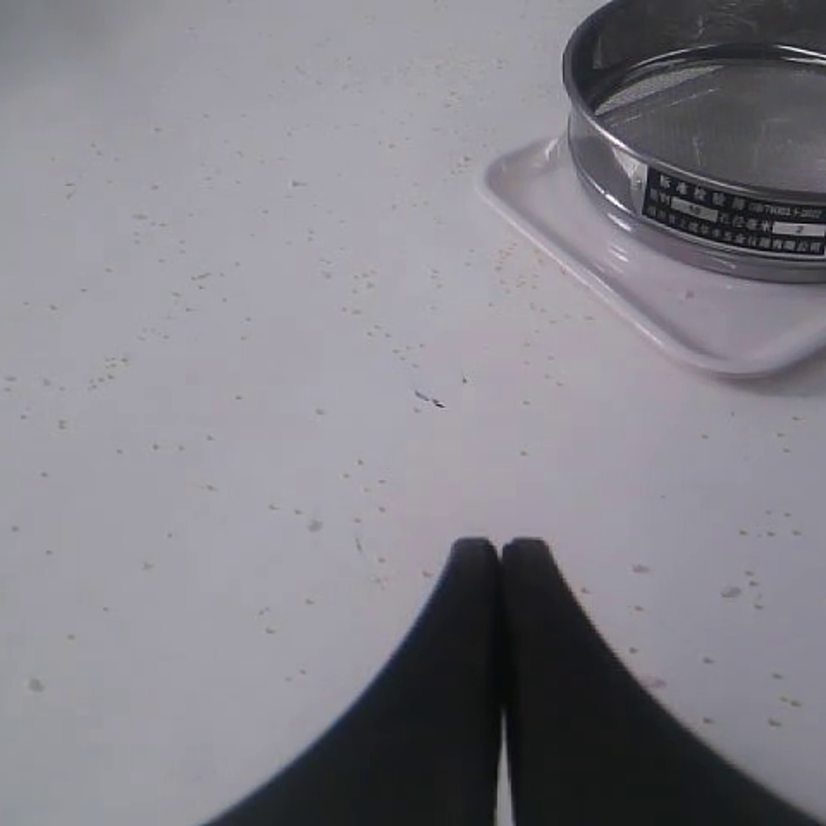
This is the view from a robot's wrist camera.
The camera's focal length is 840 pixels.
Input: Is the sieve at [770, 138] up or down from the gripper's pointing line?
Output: up
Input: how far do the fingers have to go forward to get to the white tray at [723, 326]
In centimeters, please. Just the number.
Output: 22.6
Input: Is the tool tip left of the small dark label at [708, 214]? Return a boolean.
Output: true
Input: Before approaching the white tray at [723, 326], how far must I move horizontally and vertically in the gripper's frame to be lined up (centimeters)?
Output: right 9.4 and down 3.0
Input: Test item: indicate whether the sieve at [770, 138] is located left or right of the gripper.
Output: right
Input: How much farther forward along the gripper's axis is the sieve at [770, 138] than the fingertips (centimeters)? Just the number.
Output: 34.0
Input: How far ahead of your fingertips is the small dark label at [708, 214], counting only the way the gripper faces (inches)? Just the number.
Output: 9.4
